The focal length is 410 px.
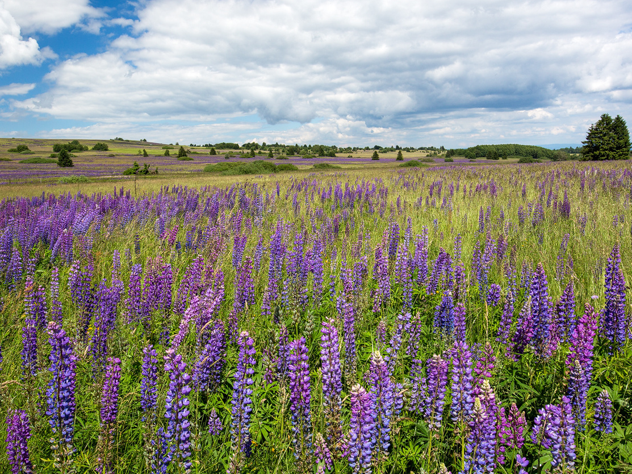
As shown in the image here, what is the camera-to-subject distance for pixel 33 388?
109 inches

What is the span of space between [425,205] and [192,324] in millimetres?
9624

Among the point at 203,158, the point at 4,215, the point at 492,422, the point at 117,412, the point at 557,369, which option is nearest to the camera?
the point at 492,422

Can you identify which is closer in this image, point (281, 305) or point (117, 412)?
point (117, 412)

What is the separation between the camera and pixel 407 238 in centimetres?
748

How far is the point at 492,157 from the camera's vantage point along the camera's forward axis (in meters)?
73.3

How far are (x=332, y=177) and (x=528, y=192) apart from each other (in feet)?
36.6

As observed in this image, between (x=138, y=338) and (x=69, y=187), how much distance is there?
2424cm

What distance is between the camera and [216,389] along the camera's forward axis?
3.32m

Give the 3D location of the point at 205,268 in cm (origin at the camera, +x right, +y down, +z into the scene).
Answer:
(-140, 41, 506)

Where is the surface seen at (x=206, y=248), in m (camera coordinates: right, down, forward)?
(-1.90, 0.21, 6.97)

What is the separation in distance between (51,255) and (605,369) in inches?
328

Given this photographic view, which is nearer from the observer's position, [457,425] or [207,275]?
[457,425]

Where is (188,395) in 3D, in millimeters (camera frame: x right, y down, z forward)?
(-872, 1075, 2695)

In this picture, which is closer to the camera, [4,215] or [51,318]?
[51,318]

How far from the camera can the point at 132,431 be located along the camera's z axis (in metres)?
2.83

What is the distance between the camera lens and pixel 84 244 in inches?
289

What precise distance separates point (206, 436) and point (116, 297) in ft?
7.07

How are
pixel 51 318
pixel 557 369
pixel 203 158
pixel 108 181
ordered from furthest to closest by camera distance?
pixel 203 158
pixel 108 181
pixel 51 318
pixel 557 369

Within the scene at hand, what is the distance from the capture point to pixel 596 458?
2.63 m

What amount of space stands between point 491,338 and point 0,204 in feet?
48.4

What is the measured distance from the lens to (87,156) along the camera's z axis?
233 ft

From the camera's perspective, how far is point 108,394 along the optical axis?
246 cm
